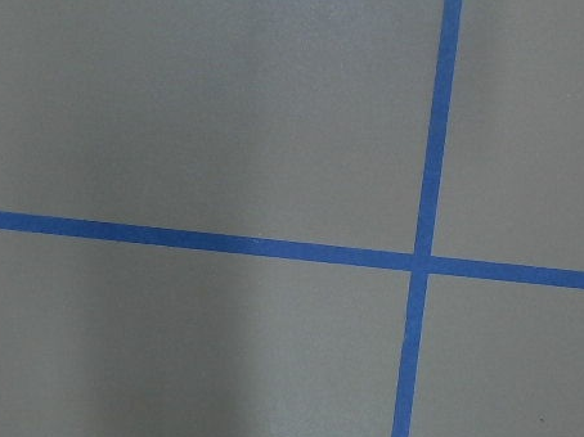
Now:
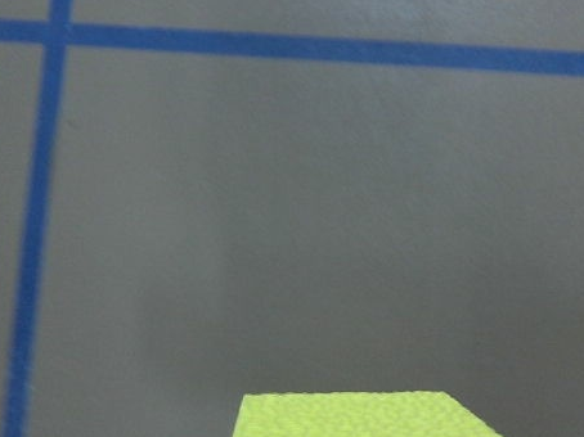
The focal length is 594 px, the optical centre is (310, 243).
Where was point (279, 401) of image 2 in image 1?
out of view
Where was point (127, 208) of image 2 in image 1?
out of view
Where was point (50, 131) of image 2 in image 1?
out of view
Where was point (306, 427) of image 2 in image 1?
out of view
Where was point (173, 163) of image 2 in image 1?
out of view
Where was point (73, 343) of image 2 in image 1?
out of view
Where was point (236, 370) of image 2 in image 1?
out of view
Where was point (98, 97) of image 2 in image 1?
out of view
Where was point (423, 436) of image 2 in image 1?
out of view
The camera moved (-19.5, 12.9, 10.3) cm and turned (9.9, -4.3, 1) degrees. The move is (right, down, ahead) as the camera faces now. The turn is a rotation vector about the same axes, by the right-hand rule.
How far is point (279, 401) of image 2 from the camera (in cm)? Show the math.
Same point in image 1: out of view, so can't triangulate
Depth by eye: about 15.2 cm
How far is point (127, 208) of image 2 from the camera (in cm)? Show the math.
Same point in image 1: out of view, so can't triangulate
Depth by eye: about 24.1 cm
